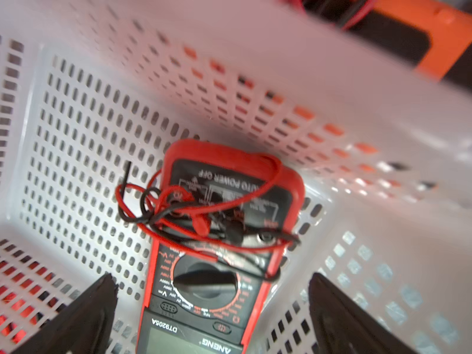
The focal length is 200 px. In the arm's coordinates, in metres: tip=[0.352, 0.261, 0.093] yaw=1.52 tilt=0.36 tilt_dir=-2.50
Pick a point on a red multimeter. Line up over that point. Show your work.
Red multimeter: at (203, 319)
Going straight down, the gripper lands at: (222, 247)
Gap right in the picture ~ -0.014 m
Gap up in the picture ~ -0.058 m
Picture right, in the arm's axes = (cos(yaw), sin(yaw)) = (cos(1.52), sin(1.52)) = (0.051, 0.999)
Picture up, in the arm's axes = (-sin(yaw), cos(yaw)) = (-0.999, 0.051)
Move = gap right * picture right + gap up * picture up = -0.014 * (0.051, 0.999) + (-0.058) * (-0.999, 0.051) = (0.057, -0.017) m
New position = tip + move = (0.352, 0.261) + (0.057, -0.017) = (0.409, 0.244) m
Distance to move = sqrt(0.057**2 + (-0.017)**2) = 0.059 m
Lined up before the move (within 0.02 m)? 0.059 >= 0.02, so no
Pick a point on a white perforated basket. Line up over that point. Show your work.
White perforated basket: at (69, 87)
Going straight down, the gripper lands at: (222, 247)
Gap right in the picture ~ -0.150 m
Gap up in the picture ~ 0.104 m
Picture right, in the arm's axes = (cos(yaw), sin(yaw)) = (cos(1.52), sin(1.52)) = (0.051, 0.999)
Picture up, in the arm's axes = (-sin(yaw), cos(yaw)) = (-0.999, 0.051)
Move = gap right * picture right + gap up * picture up = -0.150 * (0.051, 0.999) + 0.104 * (-0.999, 0.051) = (-0.112, -0.145) m
New position = tip + move = (0.352, 0.261) + (-0.112, -0.145) = (0.240, 0.116) m
Distance to move = sqrt((-0.112)**2 + (-0.145)**2) = 0.183 m
Lined up before the move (within 0.02 m)? 0.183 >= 0.02, so no
